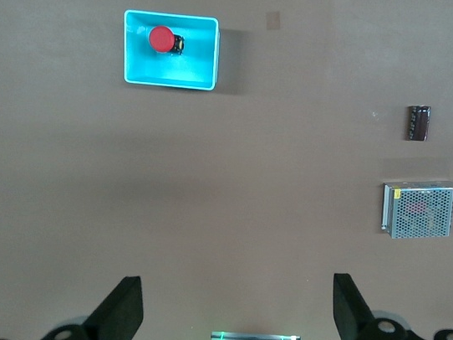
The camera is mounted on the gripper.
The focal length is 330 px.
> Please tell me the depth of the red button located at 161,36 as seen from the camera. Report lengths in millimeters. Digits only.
498
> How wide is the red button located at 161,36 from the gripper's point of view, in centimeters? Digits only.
4
